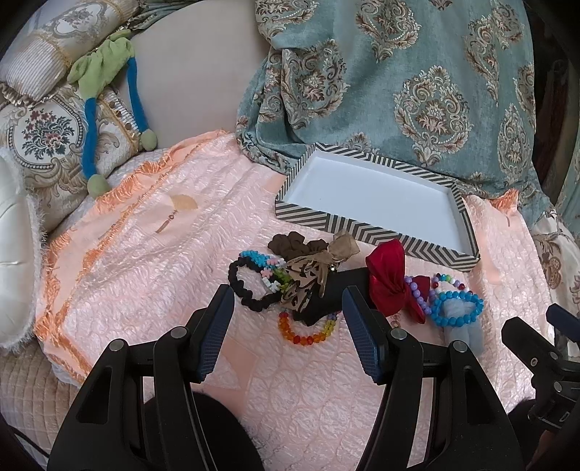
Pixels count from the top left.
need distance the point at (172, 162) to the point at (460, 267)
Answer in cm.

63.9

How far does the point at (355, 305) sit from the point at (267, 186) (cm)?

33.8

distance from camera to the point at (460, 267) (cm)?

26.3

